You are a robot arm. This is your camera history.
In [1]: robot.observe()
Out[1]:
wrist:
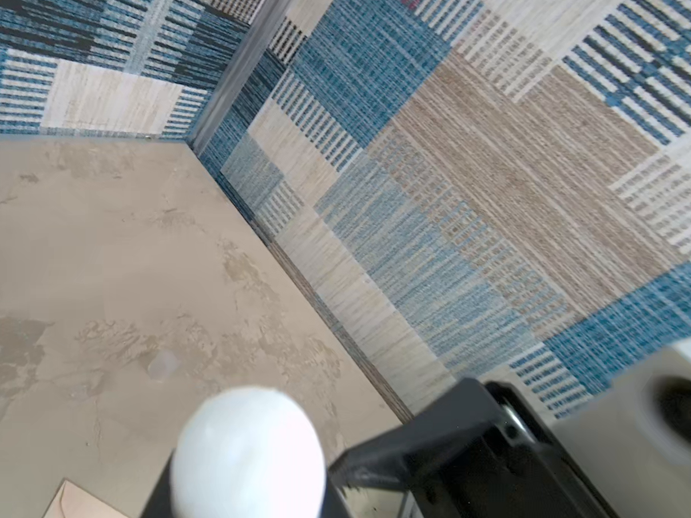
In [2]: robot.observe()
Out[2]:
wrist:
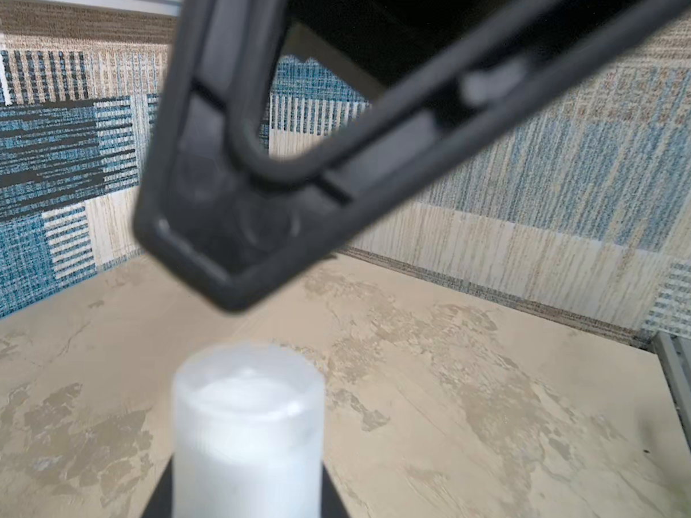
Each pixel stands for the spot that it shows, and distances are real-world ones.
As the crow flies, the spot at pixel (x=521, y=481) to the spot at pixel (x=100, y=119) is 0.665 m.
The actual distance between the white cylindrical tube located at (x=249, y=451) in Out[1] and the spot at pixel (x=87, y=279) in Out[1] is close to 0.463 m.
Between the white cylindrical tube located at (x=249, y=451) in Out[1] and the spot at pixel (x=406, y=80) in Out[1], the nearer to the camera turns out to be the white cylindrical tube located at (x=249, y=451) in Out[1].
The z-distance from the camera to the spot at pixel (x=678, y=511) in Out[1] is 0.160 m.
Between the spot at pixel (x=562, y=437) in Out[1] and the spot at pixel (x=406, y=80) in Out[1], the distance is 0.589 m.
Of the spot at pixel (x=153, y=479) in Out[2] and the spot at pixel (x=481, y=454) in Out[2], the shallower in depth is the spot at pixel (x=153, y=479) in Out[2].
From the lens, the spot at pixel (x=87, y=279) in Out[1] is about 0.410 m away.
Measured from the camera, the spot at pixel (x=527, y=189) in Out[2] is 0.643 m away.
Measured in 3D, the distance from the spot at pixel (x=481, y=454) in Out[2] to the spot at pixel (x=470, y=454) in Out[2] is 0.010 m.
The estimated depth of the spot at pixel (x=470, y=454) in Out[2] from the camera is 0.398 m.
